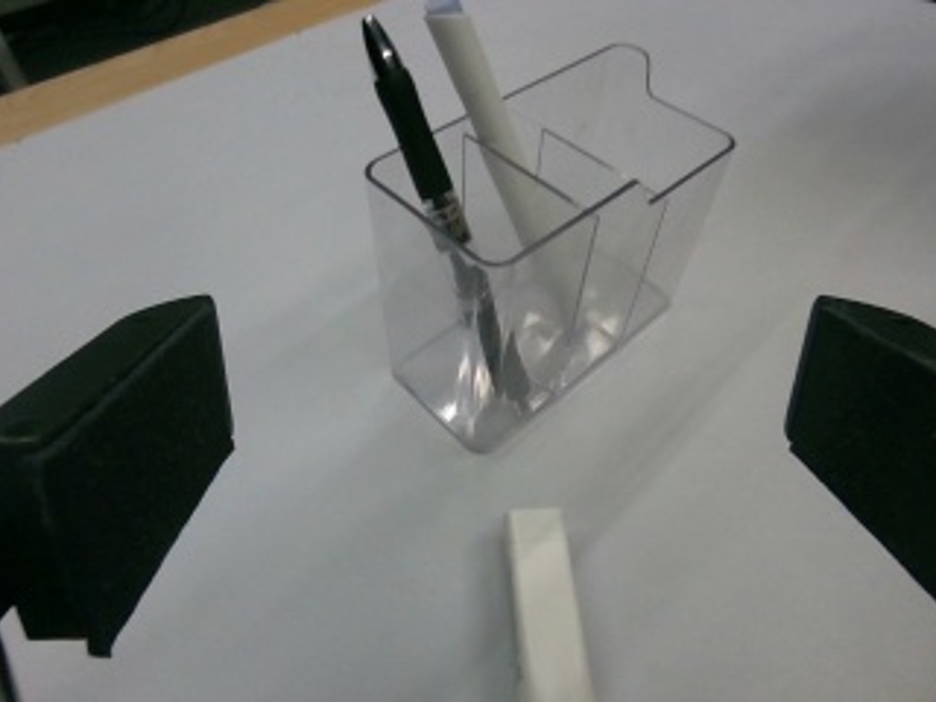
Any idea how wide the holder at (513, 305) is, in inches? I'd say 5.5 inches.
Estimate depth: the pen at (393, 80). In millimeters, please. It's about 182 millimeters away.
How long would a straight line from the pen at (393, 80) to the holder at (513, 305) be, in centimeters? Estimated: 7.4 centimeters.
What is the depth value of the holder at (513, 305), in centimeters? The depth is 18.2 centimeters.
